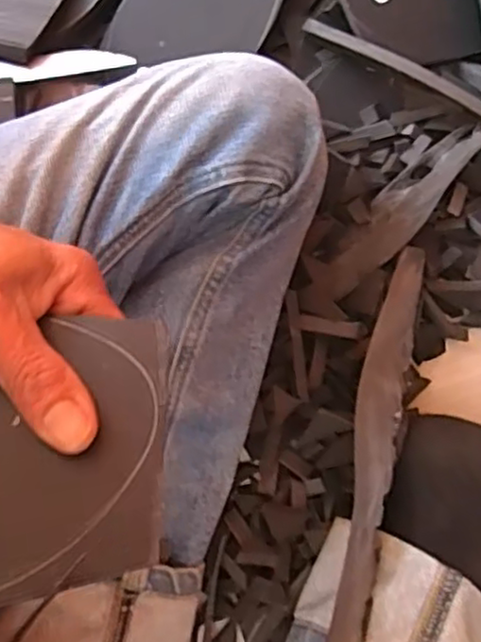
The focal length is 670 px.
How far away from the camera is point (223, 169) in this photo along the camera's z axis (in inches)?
13.28

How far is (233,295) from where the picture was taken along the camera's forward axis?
14.78 inches

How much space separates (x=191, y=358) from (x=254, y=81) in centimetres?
15.5

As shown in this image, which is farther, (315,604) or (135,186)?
(315,604)

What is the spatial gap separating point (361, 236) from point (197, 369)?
15.0 cm

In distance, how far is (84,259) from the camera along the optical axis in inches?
10.58

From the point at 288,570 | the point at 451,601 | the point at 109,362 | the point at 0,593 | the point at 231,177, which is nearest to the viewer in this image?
the point at 0,593

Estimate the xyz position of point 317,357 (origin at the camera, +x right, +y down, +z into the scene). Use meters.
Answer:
(0.050, 0.022, 0.452)

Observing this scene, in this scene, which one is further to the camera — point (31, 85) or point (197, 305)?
point (31, 85)

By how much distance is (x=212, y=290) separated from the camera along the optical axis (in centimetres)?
36.7

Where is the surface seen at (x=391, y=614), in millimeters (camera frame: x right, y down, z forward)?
(82, 158, 393)

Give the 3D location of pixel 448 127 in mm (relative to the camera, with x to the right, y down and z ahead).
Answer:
(140, -131, 442)

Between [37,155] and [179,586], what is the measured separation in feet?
0.85

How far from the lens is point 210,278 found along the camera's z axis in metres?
0.36

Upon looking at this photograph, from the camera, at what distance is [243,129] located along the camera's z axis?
0.34 metres

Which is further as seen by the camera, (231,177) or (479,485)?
(479,485)

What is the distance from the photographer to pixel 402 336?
43.2 centimetres

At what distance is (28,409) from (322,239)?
10.48 inches

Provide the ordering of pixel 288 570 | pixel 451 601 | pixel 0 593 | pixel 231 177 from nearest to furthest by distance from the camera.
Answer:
pixel 0 593 < pixel 231 177 < pixel 451 601 < pixel 288 570

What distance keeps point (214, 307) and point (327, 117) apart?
173mm

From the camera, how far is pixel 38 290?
0.825 ft

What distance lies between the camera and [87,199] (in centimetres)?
34.6

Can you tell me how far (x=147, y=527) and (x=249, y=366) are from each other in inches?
7.12
